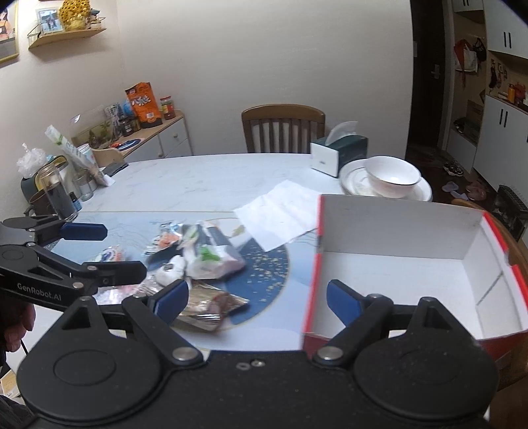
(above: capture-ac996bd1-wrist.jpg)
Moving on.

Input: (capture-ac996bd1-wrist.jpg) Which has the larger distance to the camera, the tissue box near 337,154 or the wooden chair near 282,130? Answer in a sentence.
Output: I think the wooden chair.
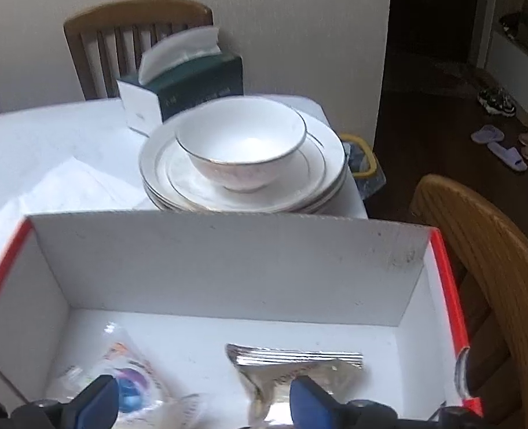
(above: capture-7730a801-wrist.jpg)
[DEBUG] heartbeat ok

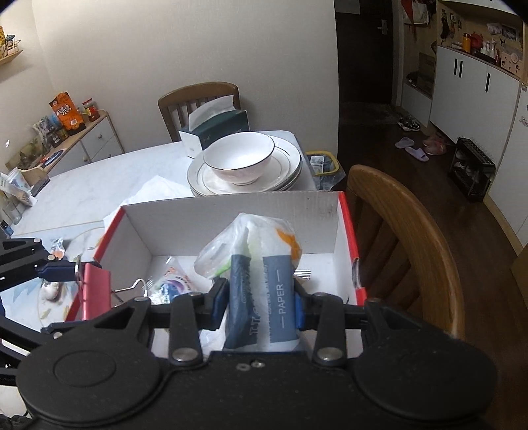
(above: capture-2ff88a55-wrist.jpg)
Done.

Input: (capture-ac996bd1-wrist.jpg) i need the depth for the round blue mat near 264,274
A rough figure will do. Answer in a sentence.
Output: The camera is 37 centimetres from the round blue mat near 264,274.
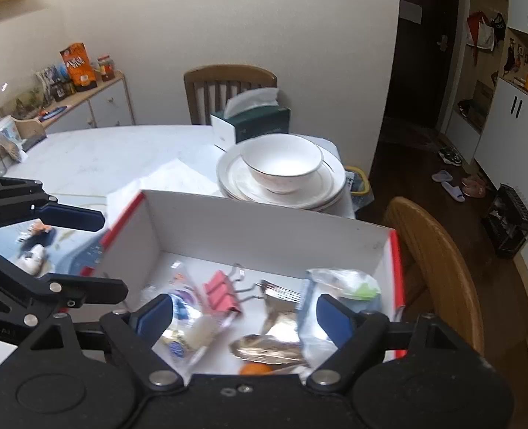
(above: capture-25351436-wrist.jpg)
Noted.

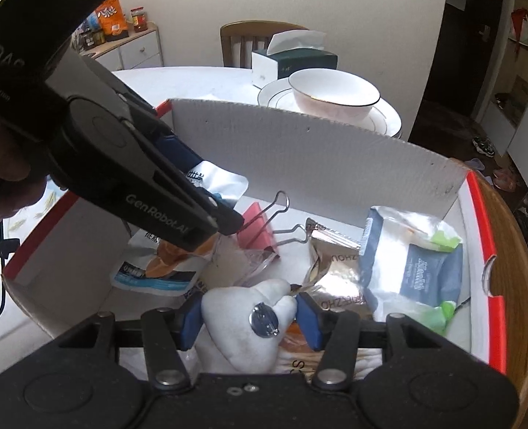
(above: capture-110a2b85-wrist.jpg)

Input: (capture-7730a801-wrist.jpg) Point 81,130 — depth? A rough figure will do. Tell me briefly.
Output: Roughly 57 centimetres.
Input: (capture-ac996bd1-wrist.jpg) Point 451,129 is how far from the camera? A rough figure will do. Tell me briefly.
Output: Somewhere near 207 centimetres.
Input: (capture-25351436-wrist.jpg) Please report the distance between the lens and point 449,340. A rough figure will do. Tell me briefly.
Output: About 7 centimetres from the camera.
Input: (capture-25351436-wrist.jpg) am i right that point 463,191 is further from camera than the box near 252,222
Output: Yep
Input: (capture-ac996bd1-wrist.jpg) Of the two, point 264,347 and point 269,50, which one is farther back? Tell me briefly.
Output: Point 269,50, by depth.
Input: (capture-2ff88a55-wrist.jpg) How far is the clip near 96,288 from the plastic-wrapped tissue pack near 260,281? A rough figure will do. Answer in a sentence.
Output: It comes to 13 centimetres.
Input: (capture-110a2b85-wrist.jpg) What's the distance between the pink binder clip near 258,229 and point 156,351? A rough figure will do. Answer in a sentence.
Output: They're about 18 centimetres apart.
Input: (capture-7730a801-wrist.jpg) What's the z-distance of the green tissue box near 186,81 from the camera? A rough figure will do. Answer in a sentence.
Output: The depth is 51 centimetres.
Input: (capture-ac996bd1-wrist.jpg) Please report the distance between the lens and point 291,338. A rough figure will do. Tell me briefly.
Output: Maybe 28 centimetres.
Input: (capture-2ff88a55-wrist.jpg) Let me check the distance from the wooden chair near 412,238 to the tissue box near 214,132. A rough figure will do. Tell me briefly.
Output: 44 centimetres or so.
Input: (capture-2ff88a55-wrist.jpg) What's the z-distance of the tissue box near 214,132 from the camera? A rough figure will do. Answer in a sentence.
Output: The depth is 51 centimetres.
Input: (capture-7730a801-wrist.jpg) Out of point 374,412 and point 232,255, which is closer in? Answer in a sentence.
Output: Pretty sure it's point 374,412.
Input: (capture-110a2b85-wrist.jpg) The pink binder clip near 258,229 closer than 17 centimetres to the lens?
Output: Nope
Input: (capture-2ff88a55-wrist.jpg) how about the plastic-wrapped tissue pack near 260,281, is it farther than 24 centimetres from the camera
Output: Nope
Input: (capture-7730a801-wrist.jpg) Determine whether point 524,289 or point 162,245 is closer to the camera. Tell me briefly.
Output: Closer: point 162,245
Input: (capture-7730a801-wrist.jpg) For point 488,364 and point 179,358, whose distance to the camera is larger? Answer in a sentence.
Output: Point 488,364 is deeper.
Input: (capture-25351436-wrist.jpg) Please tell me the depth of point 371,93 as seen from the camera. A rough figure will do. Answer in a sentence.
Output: It's about 110 centimetres away.
